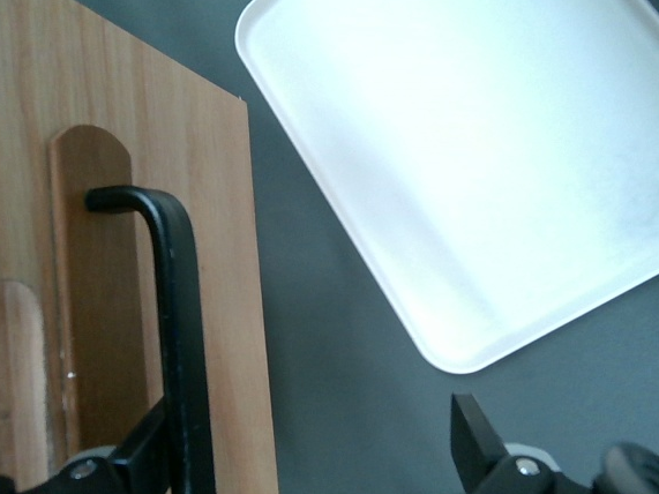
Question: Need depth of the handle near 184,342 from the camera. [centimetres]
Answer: It's roughly 13.0 centimetres from the lens.

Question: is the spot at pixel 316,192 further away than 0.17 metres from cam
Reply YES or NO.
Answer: YES

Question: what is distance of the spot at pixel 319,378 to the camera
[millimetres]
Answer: It's 411 millimetres away.

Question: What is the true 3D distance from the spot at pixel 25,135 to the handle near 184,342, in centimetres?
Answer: Just about 8.6 centimetres.

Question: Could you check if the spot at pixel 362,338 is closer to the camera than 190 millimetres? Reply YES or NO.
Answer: NO

